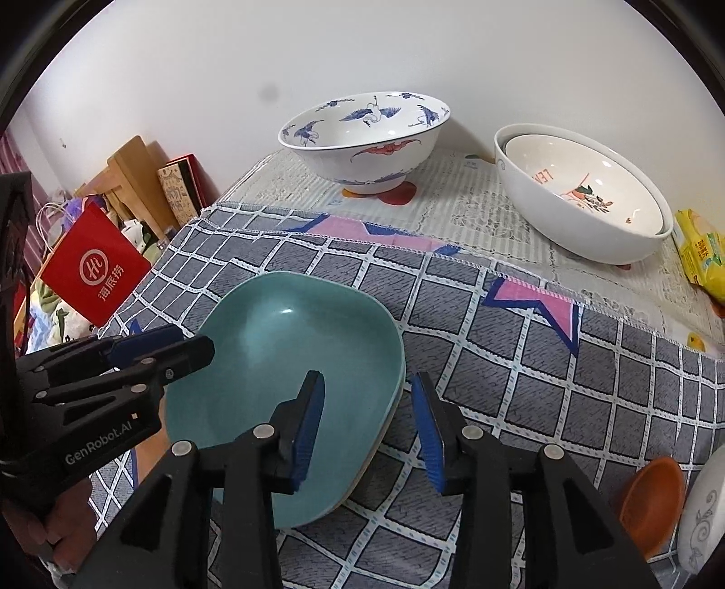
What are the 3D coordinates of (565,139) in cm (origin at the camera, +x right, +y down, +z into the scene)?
(23.1, -19.9, 22.1)

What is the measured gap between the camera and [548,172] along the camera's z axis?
243 millimetres

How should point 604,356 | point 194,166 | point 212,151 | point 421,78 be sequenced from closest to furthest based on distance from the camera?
point 604,356, point 421,78, point 212,151, point 194,166

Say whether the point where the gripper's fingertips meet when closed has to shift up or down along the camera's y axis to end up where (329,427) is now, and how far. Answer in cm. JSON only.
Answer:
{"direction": "down", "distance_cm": 3.1}

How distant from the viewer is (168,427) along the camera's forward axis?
0.421 feet

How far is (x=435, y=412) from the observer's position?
87 mm

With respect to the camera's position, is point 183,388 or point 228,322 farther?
point 228,322

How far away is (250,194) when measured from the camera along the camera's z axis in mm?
328

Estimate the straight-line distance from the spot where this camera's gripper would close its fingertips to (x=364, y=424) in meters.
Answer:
0.031

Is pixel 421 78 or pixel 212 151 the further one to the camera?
pixel 212 151

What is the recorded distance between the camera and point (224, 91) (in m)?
0.345

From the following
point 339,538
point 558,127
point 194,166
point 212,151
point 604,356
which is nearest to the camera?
point 339,538

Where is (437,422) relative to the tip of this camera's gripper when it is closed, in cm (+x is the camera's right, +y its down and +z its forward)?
(2.1, 0.0, -4.7)

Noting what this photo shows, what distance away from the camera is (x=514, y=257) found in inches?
8.23

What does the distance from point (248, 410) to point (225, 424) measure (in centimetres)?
1.9

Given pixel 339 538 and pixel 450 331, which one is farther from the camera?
pixel 450 331

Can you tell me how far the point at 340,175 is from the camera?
0.774 feet

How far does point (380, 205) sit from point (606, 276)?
230mm

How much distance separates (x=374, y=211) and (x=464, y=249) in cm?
10.3

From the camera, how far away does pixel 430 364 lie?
16.6cm

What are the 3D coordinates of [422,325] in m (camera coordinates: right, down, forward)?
(0.036, 0.011, 0.183)

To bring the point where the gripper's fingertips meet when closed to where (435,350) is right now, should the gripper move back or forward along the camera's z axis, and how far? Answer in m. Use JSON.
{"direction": "forward", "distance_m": 0.041}

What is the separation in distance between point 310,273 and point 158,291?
193mm

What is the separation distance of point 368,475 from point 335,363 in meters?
0.070

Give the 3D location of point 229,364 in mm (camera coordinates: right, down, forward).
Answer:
(-96, 39, 175)

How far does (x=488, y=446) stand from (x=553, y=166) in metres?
0.321

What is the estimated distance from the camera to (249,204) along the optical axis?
1.009 feet
